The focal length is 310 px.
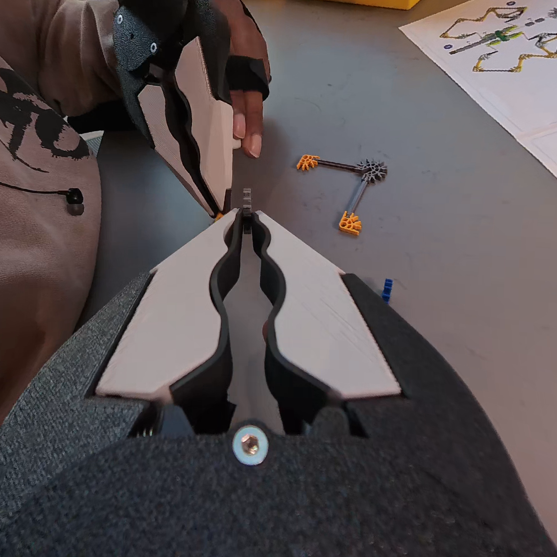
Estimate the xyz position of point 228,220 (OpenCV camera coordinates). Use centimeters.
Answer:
(-2.0, -2.4, 12.0)

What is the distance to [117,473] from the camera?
5.0cm

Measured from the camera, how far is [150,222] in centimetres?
25.6

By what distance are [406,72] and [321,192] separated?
0.152m

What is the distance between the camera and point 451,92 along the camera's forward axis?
25.0 cm

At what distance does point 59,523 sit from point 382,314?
0.076m

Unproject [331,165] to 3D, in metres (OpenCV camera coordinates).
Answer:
(0.041, -0.092, 0.243)

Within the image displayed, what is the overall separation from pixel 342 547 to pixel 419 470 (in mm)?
17

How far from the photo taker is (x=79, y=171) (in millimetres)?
263

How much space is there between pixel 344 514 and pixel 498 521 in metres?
0.024

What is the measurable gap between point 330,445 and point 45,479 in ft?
0.155

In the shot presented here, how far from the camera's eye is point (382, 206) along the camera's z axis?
21.8 cm

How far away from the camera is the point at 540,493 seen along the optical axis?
145mm

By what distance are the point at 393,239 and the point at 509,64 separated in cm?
19.1

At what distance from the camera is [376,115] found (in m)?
0.257

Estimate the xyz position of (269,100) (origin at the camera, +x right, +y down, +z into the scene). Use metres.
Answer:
(-0.010, -0.183, 0.298)

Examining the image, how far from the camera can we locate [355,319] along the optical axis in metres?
0.085

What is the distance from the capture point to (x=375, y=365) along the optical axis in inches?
2.92
